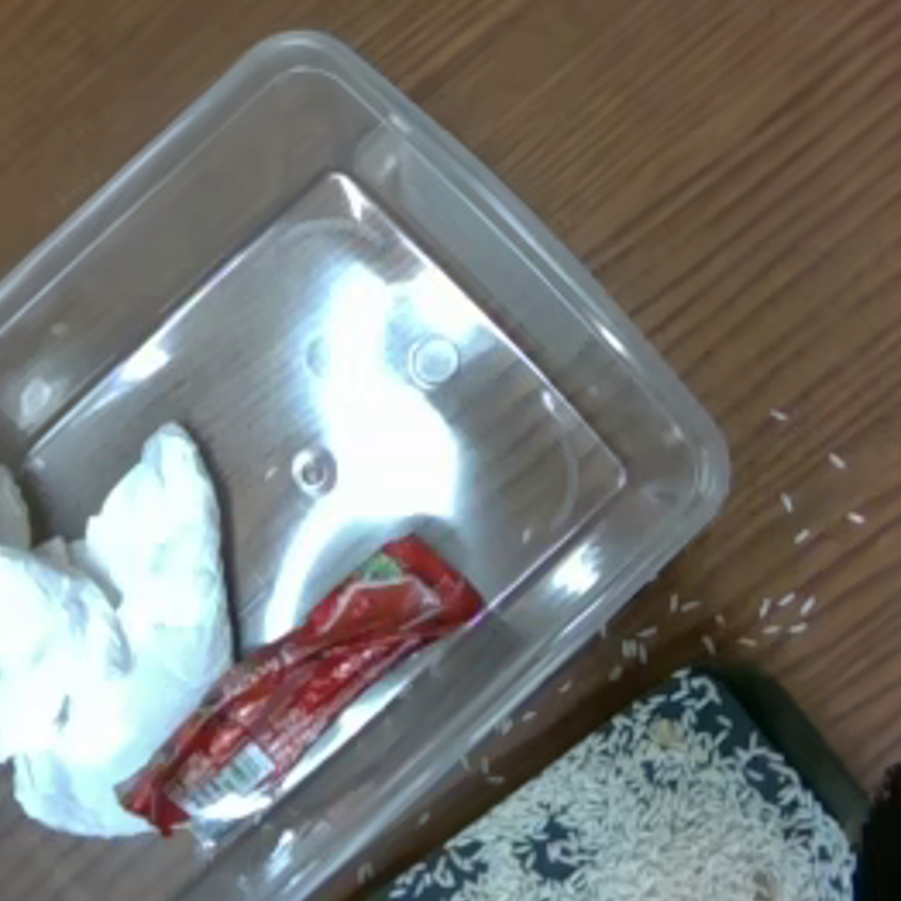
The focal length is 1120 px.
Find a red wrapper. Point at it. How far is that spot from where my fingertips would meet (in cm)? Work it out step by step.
Where the fingertips would meet: pixel (318, 823), depth ≈ 9.5 cm
Red wrapper: pixel (404, 603), depth ≈ 38.7 cm
Ahead = object depth − fingertip depth = 38.7 − 9.5 = 29.2 cm
Right of the fingertips ≈ 2.9 cm
Down from the fingertips ≈ 3.1 cm
Total distance = √(ahead² + right² + down²) = √(29.2² + 2.9² + 3.1²) = 29.5 cm
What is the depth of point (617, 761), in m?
0.38
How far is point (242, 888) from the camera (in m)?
0.38
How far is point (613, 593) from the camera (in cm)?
30.5
